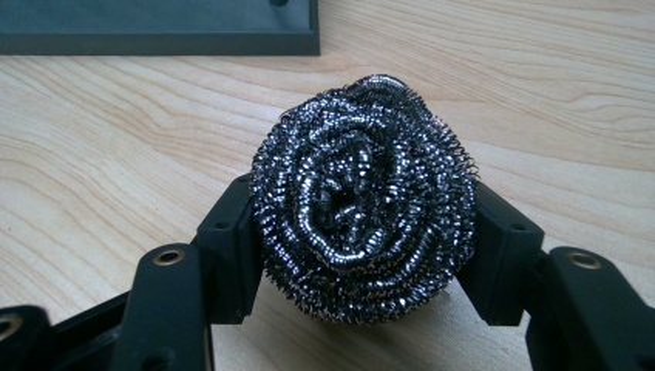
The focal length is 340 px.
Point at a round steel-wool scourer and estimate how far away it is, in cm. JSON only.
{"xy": [362, 184], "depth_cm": 7.2}
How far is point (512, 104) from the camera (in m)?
0.147
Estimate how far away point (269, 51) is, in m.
0.165
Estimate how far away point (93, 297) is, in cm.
11.4
